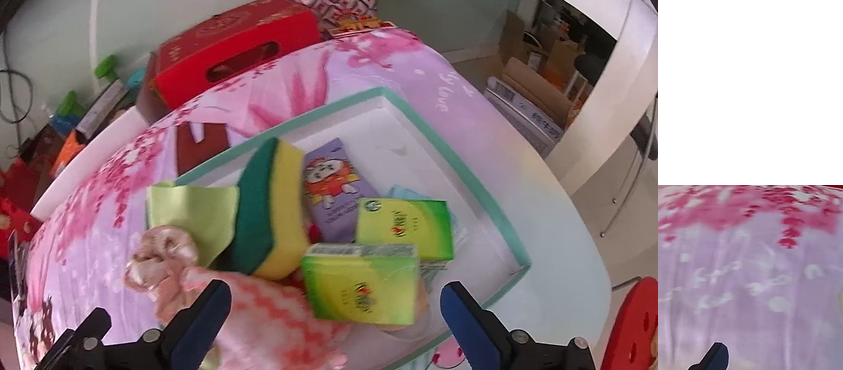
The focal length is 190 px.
is the spot at pixel column 667, row 317 more distant from the lens than the spot at pixel column 813, row 254
Answer yes or no.
no

Can you tell me whether the spot at pixel column 780, row 227 or the spot at pixel column 823, row 355 is closer to the camera?
The spot at pixel column 823, row 355 is the nearer one.

The spot at pixel column 810, row 209 is how far from the camera?
Somewhere near 280 millimetres.

So how far is the spot at pixel column 780, row 227 from the spot at pixel column 823, row 355?
Somewhere around 176 millimetres.

Tell me how far it is between the spot at pixel column 810, row 209 and the spot at pixel column 747, row 218.
They're about 100 millimetres apart.

